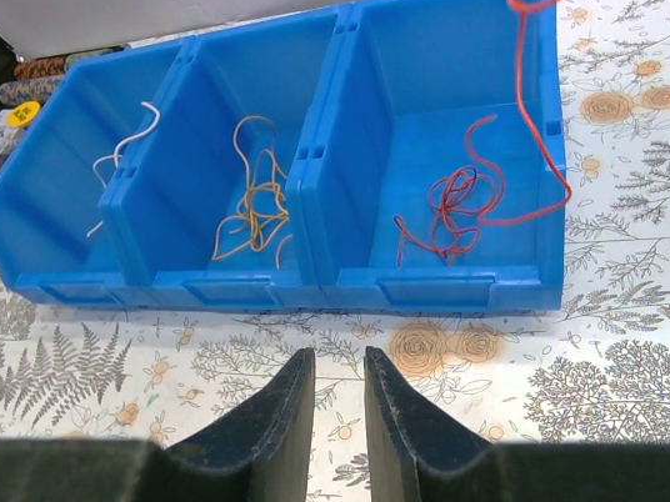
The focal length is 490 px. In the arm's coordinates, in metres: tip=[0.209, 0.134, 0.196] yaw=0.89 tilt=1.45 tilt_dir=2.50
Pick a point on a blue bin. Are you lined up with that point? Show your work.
Blue bin: at (265, 68)
Where the gripper would land if it went straight down: (433, 485)
Error right in the picture ≈ -0.106 m
Error up in the picture ≈ 0.358 m
Picture right, in the arm's axes = (cos(yaw), sin(yaw)) = (cos(0.89), sin(0.89)) = (0.629, 0.777)
Picture up, in the arm's axes = (-sin(yaw), cos(yaw)) = (-0.777, 0.629)
Move = error right × picture right + error up × picture up = -0.106 × (0.629, 0.777) + 0.358 × (-0.777, 0.629) = (-0.345, 0.143) m
Target = tip + move = (0.209, 0.134) + (-0.345, 0.143) = (-0.136, 0.277) m
Distance to move = √((-0.345)² + 0.143²) = 0.373 m
Lined up (within 0.02 m)? 0.373 ≥ 0.02, so no
